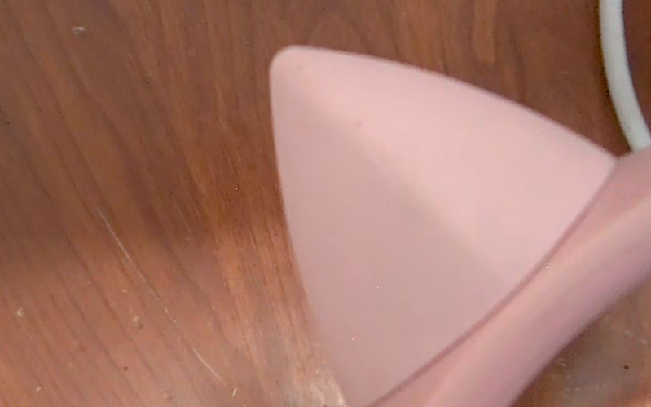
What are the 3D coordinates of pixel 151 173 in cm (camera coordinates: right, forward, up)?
(-4.6, 15.0, 0.7)

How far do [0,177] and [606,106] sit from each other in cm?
17.8

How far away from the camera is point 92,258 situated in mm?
149

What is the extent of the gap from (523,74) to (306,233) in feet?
0.391

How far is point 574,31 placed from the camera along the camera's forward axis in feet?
0.572

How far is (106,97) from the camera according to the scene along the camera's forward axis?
14.6 centimetres

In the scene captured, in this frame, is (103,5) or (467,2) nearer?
(103,5)

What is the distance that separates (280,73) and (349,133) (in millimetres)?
15

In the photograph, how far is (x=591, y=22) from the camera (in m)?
0.175

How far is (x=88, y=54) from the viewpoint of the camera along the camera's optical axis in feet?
0.472

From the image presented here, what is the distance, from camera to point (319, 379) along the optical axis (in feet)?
0.549

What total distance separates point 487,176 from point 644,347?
0.168 meters

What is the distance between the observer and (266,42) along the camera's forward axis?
154mm

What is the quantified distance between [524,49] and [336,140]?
0.387 ft

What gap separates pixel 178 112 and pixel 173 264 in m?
0.039

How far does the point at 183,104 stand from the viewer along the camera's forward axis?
0.150 meters

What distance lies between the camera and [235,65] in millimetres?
152

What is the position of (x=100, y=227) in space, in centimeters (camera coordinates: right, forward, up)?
(-6.0, 14.9, -0.7)

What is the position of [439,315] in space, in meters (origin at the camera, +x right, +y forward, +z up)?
(0.014, 0.065, -0.013)
